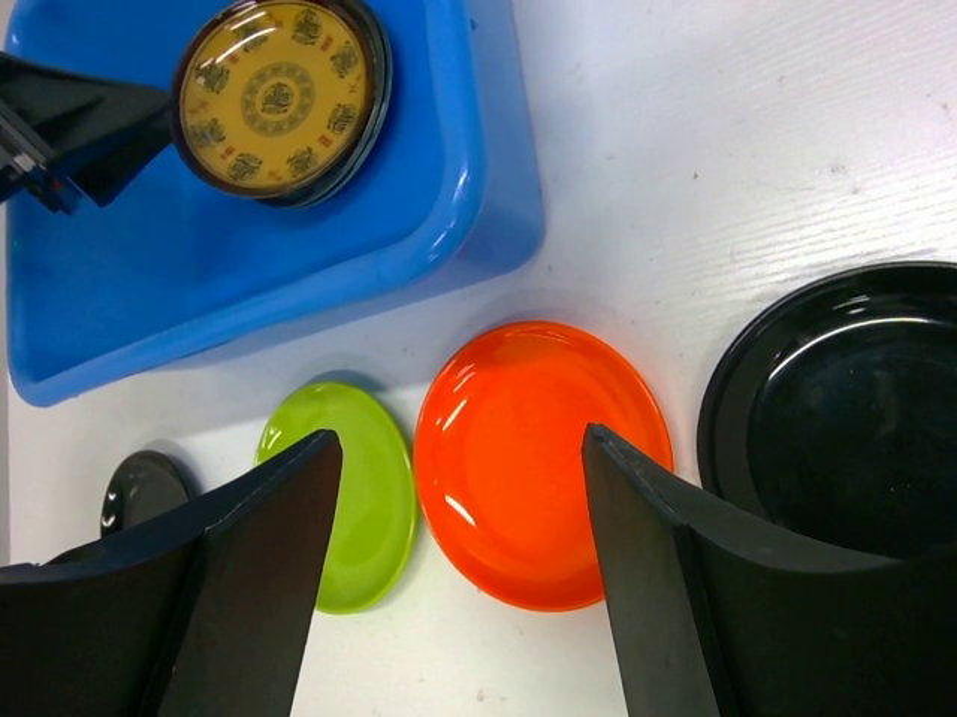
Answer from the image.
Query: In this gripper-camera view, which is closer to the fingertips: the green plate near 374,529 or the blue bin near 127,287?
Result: The green plate.
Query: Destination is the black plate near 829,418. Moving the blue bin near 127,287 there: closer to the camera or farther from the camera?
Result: Closer.
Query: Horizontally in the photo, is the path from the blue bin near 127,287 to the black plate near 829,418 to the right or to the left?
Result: Right.
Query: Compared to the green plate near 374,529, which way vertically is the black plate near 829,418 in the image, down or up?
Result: Up.
